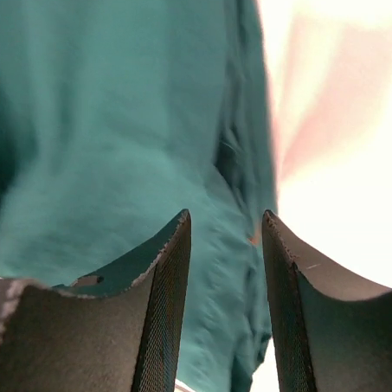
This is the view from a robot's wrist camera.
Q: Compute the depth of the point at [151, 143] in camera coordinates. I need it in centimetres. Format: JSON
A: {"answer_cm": 17.5}
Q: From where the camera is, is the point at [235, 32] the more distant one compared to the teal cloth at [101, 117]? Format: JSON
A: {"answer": false}
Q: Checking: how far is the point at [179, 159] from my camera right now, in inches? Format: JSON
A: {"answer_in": 6.7}
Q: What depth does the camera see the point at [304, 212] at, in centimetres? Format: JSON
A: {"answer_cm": 17.1}
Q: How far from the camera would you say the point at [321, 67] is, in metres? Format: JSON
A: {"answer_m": 0.136}
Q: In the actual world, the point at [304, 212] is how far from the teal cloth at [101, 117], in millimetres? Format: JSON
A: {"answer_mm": 116}
